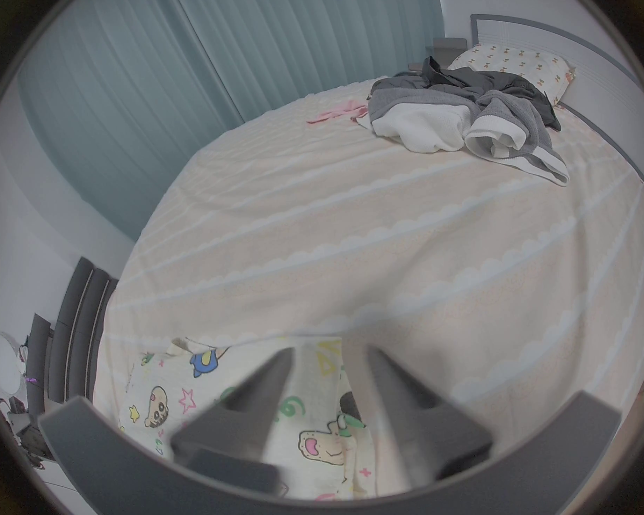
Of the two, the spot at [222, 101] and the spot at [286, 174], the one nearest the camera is the spot at [286, 174].
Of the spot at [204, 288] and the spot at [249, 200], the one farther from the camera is the spot at [249, 200].
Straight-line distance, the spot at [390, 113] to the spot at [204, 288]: 15 inches.
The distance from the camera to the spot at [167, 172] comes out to 44 inches.
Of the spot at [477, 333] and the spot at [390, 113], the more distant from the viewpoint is the spot at [390, 113].
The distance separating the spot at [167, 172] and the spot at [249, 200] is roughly 60 inches.
